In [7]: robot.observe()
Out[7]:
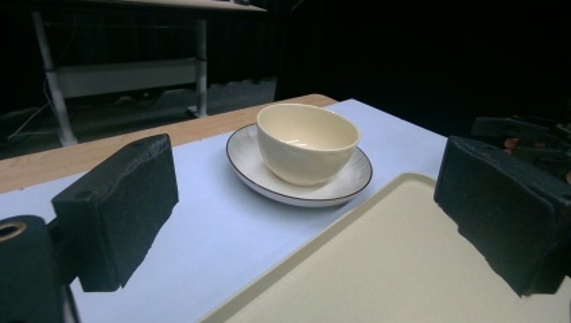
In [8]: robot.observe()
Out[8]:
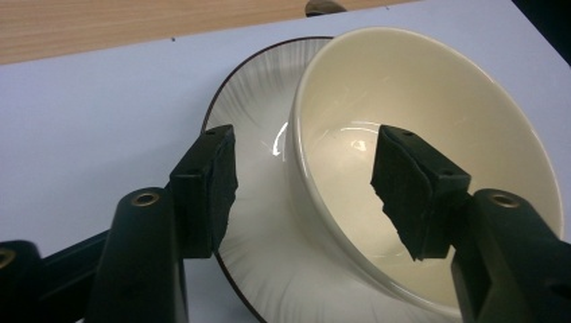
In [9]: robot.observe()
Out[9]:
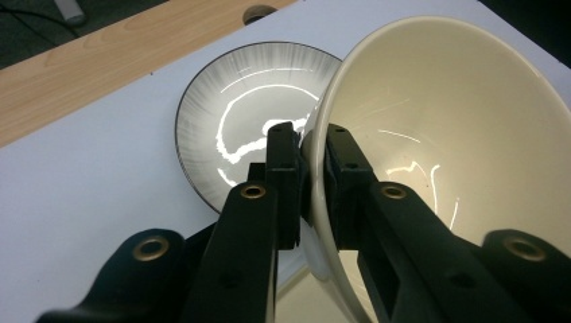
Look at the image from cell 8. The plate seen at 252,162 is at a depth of 160 mm.
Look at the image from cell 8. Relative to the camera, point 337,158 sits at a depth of 183 mm.
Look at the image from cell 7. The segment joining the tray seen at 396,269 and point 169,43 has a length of 2052 mm.
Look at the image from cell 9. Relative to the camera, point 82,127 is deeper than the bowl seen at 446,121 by 129 mm.
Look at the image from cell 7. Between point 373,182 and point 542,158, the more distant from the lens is point 373,182.
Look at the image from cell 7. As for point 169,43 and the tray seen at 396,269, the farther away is point 169,43.
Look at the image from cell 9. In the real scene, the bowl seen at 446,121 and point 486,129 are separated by 16 mm, point to point.
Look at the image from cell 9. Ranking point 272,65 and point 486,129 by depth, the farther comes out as point 272,65.
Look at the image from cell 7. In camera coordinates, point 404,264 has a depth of 274 mm.
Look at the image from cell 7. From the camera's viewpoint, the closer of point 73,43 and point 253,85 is point 73,43.
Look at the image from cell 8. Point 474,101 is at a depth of 149 mm.
